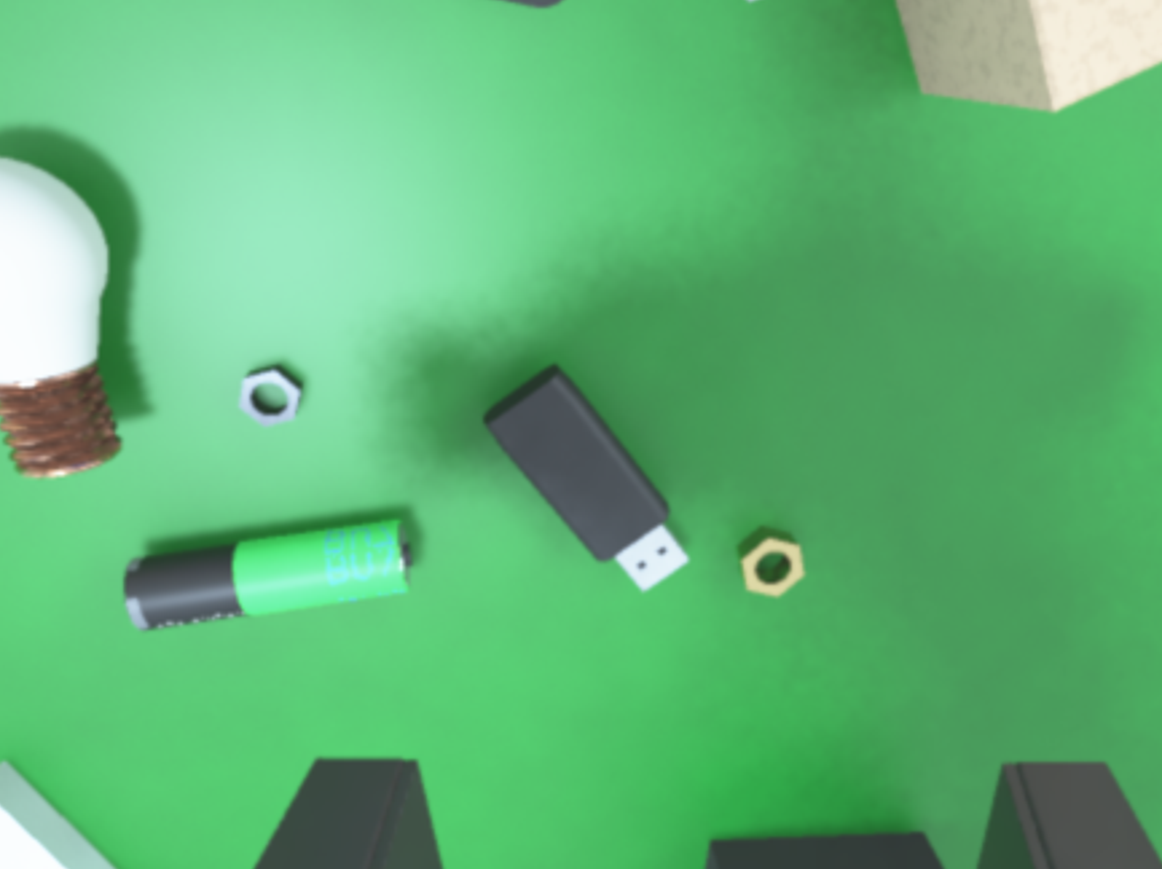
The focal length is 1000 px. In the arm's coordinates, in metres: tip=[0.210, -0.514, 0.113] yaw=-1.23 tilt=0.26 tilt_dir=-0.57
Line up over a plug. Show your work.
Plug: at (586, 476)
Going straight down, the gripper lands at: (605, 469)
Gap right in the picture ≈ -0.004 m
Gap up in the picture ≈ -0.002 m
Picture right, in the arm's axes = (cos(yaw), sin(yaw)) = (cos(-1.23), sin(-1.23)) = (0.334, -0.942)
Picture up, in the arm's axes = (-sin(yaw), cos(yaw)) = (0.942, 0.334)
Move = gap right * picture right + gap up * picture up = -0.004 * (0.334, -0.942) + (-0.002) * (0.942, 0.334) = (-0.003, 0.003) m
Target = tip + move = (0.210, -0.514) + (-0.003, 0.003) = (0.207, -0.511) m
Length of the move = sqrt((-0.003)^2 + 0.003^2) = 0.004 m
Lined up to begin with (within 0.02 m)? 0.004 < 0.02, so yes
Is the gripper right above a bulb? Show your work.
Bulb: at (12, 299)
Going straight down, the gripper lands at: (605, 469)
Gap right in the picture ≈ -0.089 m
Gap up in the picture ≈ 0.043 m
Picture right, in the arm's axes = (cos(yaw), sin(yaw)) = (cos(-1.23), sin(-1.23)) = (0.334, -0.942)
Picture up, in the arm's axes = (-sin(yaw), cos(yaw)) = (0.942, 0.334)
Move = gap right * picture right + gap up * picture up = -0.089 * (0.334, -0.942) + 0.043 * (0.942, 0.334) = (0.011, 0.098) m
Target = tip + move = (0.210, -0.514) + (0.011, 0.098) = (0.221, -0.416) m
Length of the move = sqrt(0.011^2 + 0.098^2) = 0.099 m
Lined up (within 0.02 m)? 0.099 >= 0.02, so no
